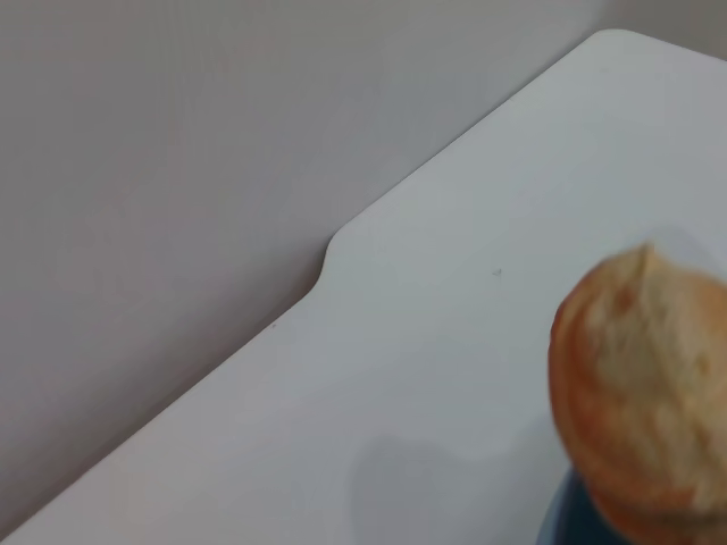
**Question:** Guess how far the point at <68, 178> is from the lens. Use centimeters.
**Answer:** 27.5 cm

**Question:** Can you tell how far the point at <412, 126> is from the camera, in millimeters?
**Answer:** 463 mm

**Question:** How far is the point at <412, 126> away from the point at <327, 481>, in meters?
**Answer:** 0.246 m

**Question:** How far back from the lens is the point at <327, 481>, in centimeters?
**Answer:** 32.5 cm

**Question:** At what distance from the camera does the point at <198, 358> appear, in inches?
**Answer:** 15.6 in

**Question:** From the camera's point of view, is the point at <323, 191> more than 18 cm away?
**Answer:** yes

